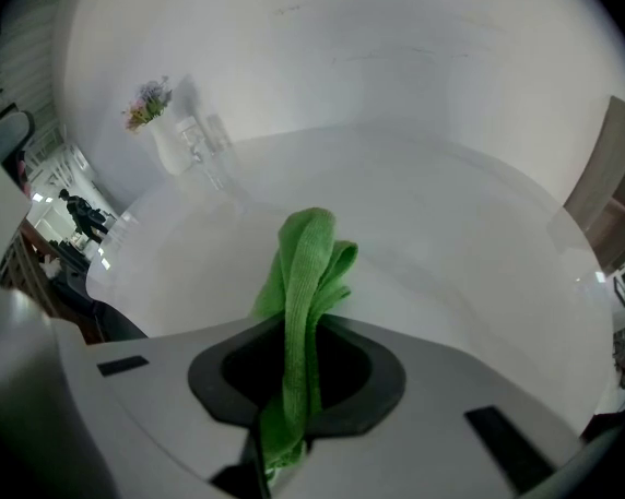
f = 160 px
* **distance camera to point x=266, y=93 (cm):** 31.8
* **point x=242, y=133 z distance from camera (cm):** 43.6
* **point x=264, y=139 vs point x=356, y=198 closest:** point x=356, y=198
